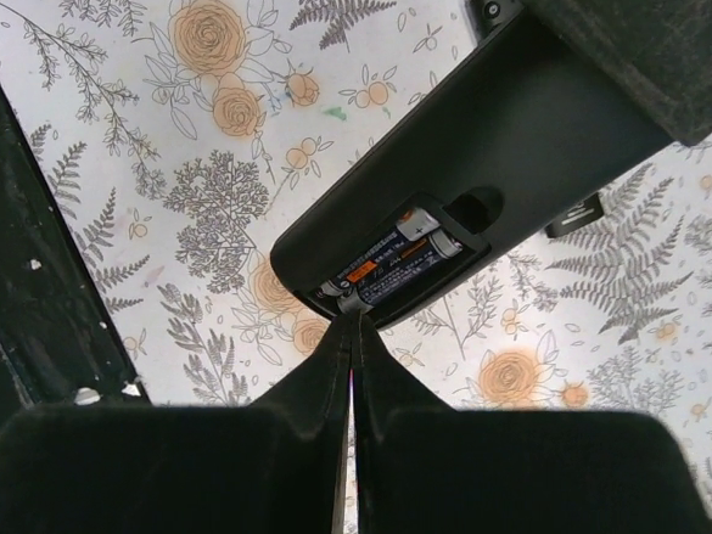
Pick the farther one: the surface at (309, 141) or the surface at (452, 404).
surface at (452, 404)
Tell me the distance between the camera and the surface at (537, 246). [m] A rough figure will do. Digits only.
0.31
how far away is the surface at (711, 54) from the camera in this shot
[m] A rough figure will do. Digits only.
0.08
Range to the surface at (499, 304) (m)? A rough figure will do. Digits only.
0.32
